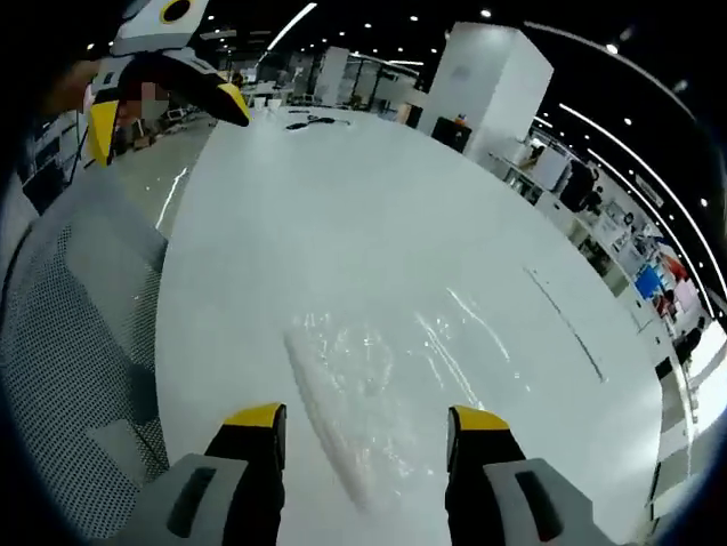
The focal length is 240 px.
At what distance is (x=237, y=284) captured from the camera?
229mm

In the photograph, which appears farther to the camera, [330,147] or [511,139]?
[511,139]

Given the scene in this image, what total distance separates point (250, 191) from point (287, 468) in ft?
1.299

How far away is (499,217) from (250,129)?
853 mm

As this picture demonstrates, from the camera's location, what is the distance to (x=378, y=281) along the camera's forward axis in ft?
0.909

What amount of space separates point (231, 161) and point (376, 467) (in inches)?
23.66

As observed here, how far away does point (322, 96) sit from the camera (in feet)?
14.842

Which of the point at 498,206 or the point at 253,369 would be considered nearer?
the point at 253,369

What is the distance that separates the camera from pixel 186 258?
236 mm

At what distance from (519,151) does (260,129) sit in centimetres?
240.4

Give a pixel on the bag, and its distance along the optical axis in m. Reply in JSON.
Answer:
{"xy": [376, 387], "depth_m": 0.187}

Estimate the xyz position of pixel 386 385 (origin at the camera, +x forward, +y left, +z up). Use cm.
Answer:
(19.0, -2.0, -9.6)

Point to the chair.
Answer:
(67, 342)

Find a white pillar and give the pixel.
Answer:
(484, 79)

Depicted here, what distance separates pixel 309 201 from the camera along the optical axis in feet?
1.225

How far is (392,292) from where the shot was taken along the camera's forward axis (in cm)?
26.9

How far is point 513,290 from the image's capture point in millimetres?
335

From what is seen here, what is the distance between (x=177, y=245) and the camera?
0.814 ft

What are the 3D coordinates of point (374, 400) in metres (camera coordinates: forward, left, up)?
(0.179, -0.009, -0.104)

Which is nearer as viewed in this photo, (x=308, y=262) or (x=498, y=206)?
(x=308, y=262)
